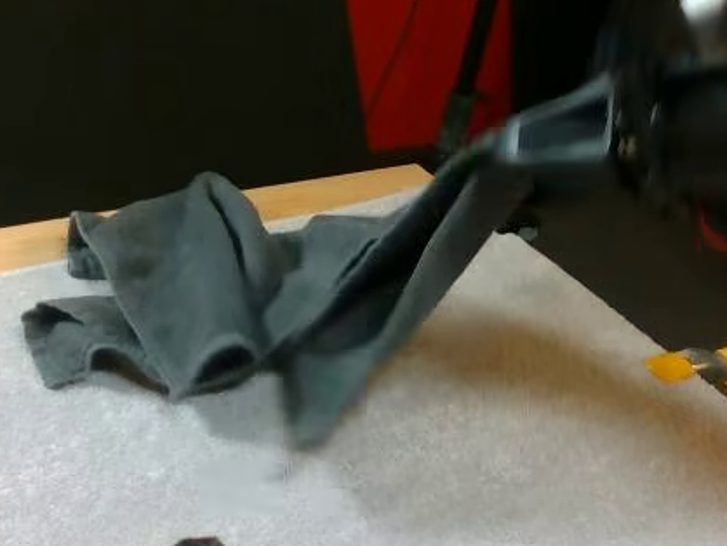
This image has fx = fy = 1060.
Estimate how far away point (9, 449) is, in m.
0.570
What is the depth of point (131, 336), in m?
0.645
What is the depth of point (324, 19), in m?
1.474
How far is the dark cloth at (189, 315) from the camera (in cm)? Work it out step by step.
True span: about 25.5 cm
Opposite edges: (25, 330), (444, 292)
Apparent span = sqrt((444 - 25)^2 + (330 - 292)^2) = 421 px
Distance = focal length * true span / apparent span = 1060 * 25.5 / 421 = 64.2 cm
